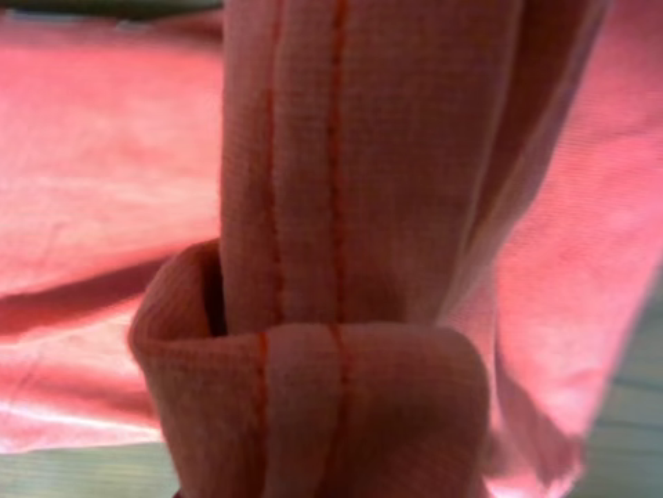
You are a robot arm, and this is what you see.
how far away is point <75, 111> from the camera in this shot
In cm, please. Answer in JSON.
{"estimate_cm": 12.8}
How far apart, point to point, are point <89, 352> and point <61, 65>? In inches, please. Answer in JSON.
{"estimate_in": 4.5}
